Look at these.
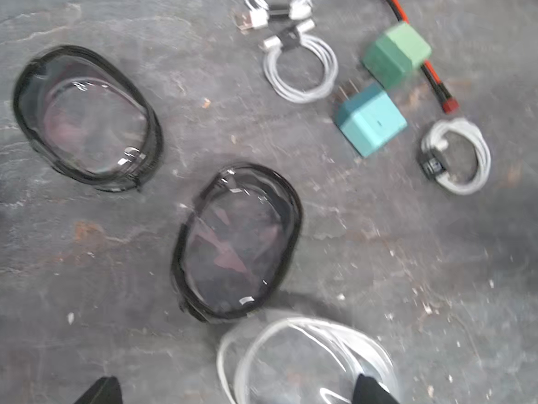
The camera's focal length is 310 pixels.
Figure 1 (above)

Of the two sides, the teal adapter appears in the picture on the right.
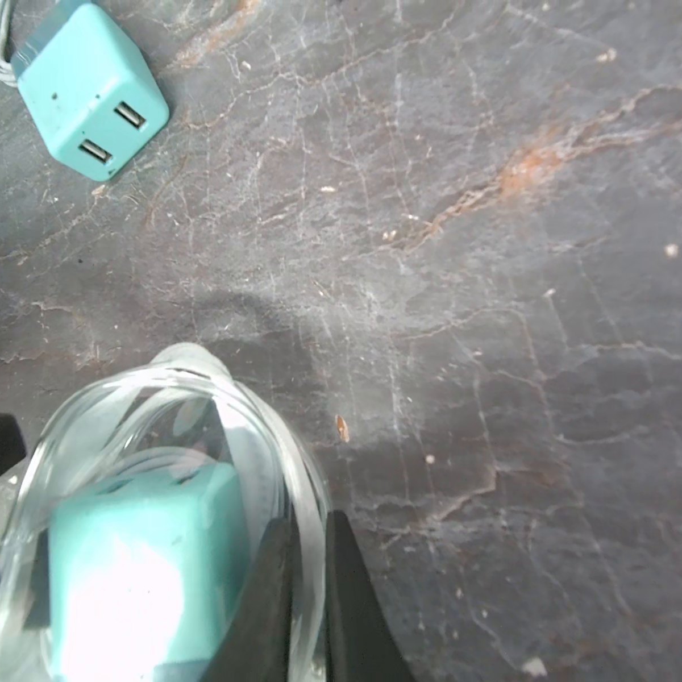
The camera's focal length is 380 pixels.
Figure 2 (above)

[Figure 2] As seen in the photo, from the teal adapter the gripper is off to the right.
